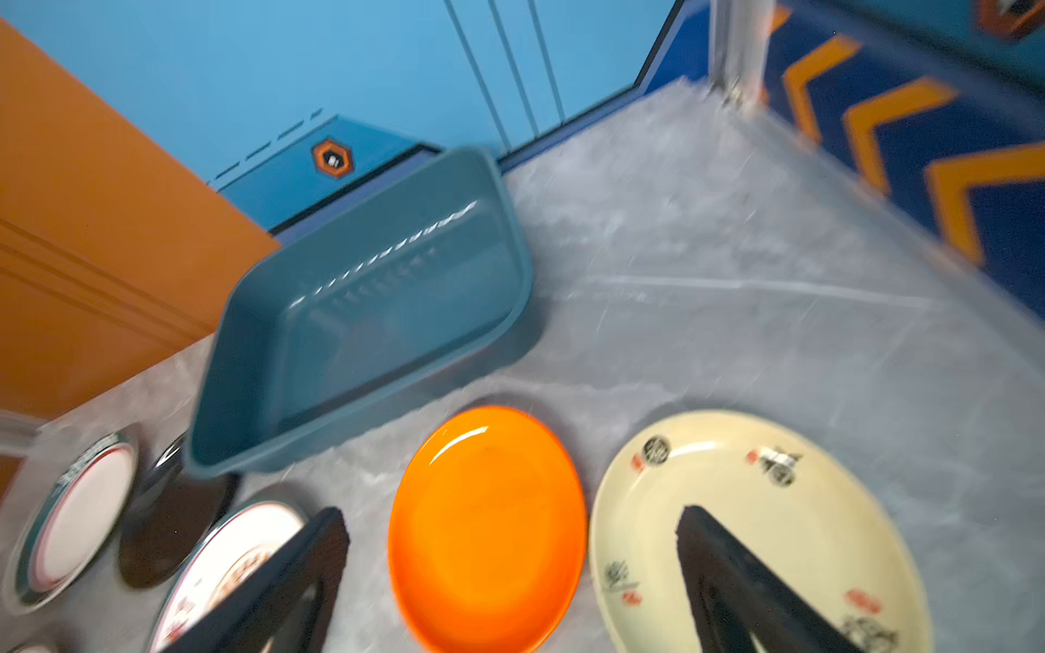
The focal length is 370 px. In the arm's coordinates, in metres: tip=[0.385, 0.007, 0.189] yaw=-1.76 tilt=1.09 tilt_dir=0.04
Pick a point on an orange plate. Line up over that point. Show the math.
Orange plate: pixel (487, 529)
Where the gripper would land: (614, 549)
Error right in the picture ~ -0.091 m
Error up in the picture ~ 0.015 m
Picture right, in the arm's axes = (cos(yaw), sin(yaw)) = (cos(-1.76), sin(-1.76)) = (-0.188, -0.982)
Picture up, in the arm's axes = (-sin(yaw), cos(yaw)) = (0.982, -0.188)
Move = error right * picture right + error up * picture up = -0.091 * (-0.188, -0.982) + 0.015 * (0.982, -0.188) = (0.032, 0.087) m
Goal = tip + move = (0.385, 0.007) + (0.032, 0.087) = (0.417, 0.094) m
Length of the move = sqrt(0.032**2 + 0.087**2) = 0.093 m
Lined up already (within 0.02 m)? 0.093 >= 0.02, so no
